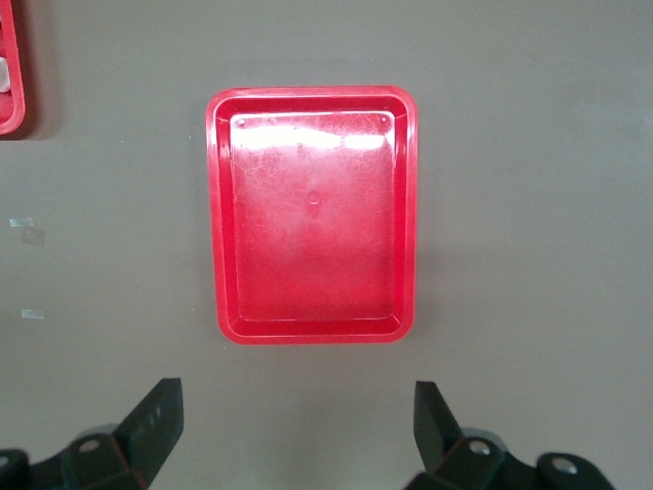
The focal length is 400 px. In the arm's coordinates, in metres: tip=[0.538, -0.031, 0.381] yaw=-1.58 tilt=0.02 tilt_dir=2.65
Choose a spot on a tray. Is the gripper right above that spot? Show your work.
Tray: at (313, 163)
Spot straight below the gripper: (320, 253)
Error right in the picture ≈ -0.007 m
Error up in the picture ≈ 0.122 m
Picture right, in the arm's axes = (cos(yaw), sin(yaw)) = (cos(-1.58), sin(-1.58)) = (-0.009, -1.000)
Picture up, in the arm's axes = (-sin(yaw), cos(yaw)) = (1.000, -0.009)
Move = error right × picture right + error up × picture up = -0.007 × (-0.009, -1.000) + 0.122 × (1.000, -0.009) = (0.122, 0.006) m
New position = tip + move = (0.538, -0.031) + (0.122, 0.006) = (0.660, -0.025) m
Distance to move = √(0.122² + 0.006²) = 0.122 m
Lined up (within 0.02 m)? 0.122 ≥ 0.02, so no
